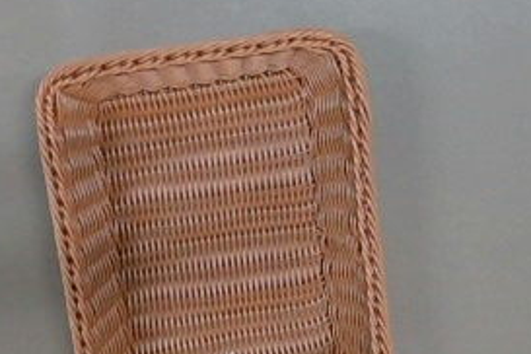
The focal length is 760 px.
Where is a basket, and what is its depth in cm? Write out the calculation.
Location: (211, 166)
Edge pixels: (64, 278), (378, 236)
Apparent size = sqrt((378 - 64)^2 + (278 - 236)^2) = 317 px
True size ≈ 23.2 cm
Depth = focal length * true size / apparent size = 760 * 23.2 / 317 = 55.6 cm
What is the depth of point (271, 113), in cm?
58.5
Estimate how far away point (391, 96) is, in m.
0.58
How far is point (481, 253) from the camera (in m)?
0.60
